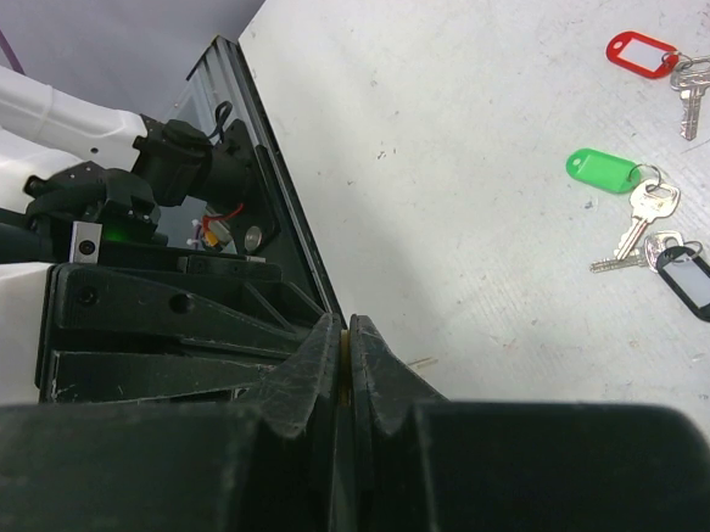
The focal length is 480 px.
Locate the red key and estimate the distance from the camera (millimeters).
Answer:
(649,57), 310 millimeters

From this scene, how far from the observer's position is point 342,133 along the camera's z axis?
1.638ft

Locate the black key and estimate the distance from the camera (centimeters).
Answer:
[692, 280], 26.9 centimeters

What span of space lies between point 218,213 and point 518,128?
0.37 metres

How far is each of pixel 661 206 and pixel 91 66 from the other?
754 millimetres

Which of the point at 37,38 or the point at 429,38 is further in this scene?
the point at 37,38

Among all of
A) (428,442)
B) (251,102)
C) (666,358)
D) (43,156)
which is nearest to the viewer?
(428,442)

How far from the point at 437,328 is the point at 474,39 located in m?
0.25

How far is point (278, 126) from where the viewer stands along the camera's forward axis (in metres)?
0.58

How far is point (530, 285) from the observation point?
1.097ft

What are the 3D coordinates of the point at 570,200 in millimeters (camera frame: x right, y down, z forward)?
(148, -45, 327)

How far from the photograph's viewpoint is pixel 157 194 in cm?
48.8

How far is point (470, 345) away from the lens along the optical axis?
0.35 meters

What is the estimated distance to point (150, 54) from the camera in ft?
2.35

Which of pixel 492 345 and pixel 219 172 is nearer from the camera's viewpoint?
pixel 492 345

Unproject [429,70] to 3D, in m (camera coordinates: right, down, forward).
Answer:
(0.068, -0.179, 0.437)

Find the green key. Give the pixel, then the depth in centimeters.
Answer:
(613,175), 30.9 centimeters

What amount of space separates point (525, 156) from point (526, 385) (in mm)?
166

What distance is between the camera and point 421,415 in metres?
0.04

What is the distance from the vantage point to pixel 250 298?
0.22 metres
